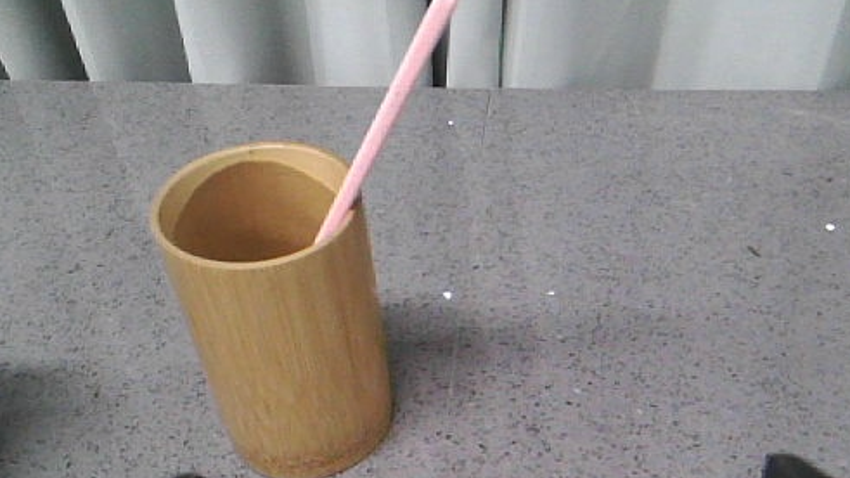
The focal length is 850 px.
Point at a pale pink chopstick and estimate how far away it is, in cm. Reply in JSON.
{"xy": [390, 115], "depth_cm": 29.3}
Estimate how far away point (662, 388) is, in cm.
42.2
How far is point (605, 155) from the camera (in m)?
0.575
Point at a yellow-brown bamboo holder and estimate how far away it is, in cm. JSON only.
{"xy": [279, 317], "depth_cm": 31.2}
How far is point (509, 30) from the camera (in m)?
0.628
